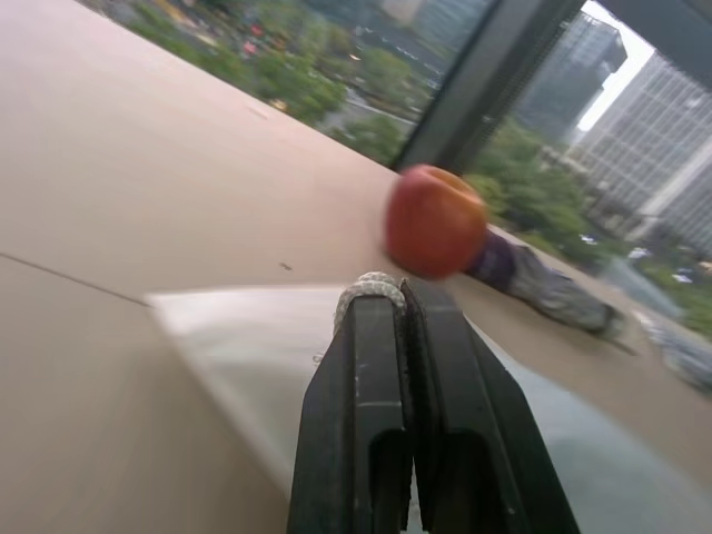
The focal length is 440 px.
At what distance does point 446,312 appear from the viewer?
0.078 metres

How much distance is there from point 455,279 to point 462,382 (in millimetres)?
340

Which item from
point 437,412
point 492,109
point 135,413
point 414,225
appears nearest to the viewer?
point 437,412

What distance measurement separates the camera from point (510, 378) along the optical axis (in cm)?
6.9

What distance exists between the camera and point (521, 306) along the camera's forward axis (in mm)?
431

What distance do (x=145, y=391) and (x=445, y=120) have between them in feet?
2.713

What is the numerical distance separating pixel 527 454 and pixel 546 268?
0.390m

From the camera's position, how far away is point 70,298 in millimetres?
159

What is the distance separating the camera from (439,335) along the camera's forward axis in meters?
0.072

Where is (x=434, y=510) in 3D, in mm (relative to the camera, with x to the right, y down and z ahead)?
(12, 36, 65)

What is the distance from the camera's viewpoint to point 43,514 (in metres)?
0.105

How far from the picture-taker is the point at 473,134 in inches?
30.55

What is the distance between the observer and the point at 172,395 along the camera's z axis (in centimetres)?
14.6

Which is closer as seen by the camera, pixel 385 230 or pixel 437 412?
pixel 437 412

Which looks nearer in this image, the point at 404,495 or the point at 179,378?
the point at 404,495

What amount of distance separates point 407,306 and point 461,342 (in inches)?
0.62

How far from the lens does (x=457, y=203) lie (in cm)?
32.0

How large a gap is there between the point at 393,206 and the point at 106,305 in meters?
0.222

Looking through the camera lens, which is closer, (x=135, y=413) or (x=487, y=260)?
(x=135, y=413)

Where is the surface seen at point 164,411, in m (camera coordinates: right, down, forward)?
(-0.061, 0.045, 0.141)

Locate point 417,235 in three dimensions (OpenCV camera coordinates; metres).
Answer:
(0.047, -0.028, 0.329)

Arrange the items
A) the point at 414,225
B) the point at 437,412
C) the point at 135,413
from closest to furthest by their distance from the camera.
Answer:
the point at 437,412 → the point at 135,413 → the point at 414,225

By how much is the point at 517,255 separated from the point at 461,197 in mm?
116
